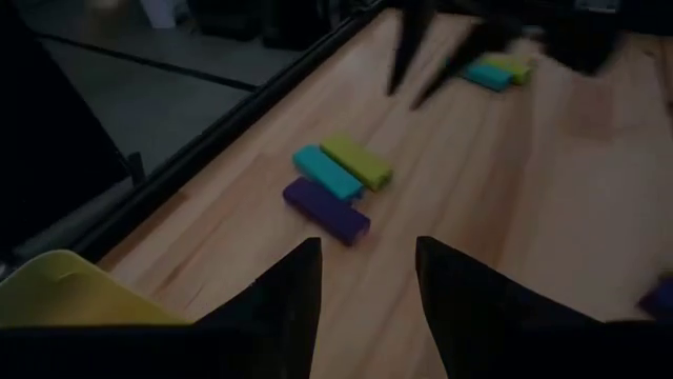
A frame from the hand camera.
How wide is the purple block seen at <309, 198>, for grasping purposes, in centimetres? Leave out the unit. 2.5
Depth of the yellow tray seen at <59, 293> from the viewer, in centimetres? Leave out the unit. 21.0
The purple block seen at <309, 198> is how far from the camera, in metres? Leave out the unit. 0.277
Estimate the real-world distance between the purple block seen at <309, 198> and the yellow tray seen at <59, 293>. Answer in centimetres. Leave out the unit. 17.5
